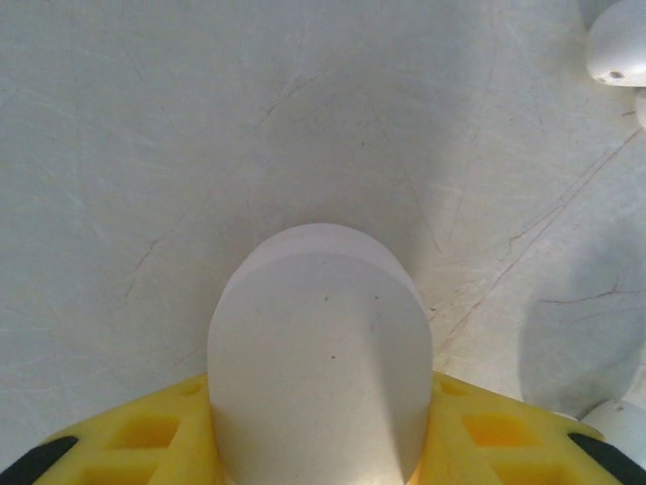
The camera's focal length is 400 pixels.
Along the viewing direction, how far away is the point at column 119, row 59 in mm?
Approximately 79 millimeters.

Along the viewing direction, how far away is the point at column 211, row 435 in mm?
Approximately 70 millimeters.

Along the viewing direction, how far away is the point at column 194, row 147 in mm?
Approximately 84 millimeters.

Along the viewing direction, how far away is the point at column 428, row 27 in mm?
Approximately 75 millimeters.

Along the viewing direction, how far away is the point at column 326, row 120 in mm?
Approximately 81 millimeters.

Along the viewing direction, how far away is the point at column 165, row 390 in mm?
Approximately 76 millimeters.

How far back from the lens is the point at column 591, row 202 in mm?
Approximately 83 millimeters.

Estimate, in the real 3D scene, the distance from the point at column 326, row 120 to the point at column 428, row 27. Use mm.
Approximately 26 millimeters.

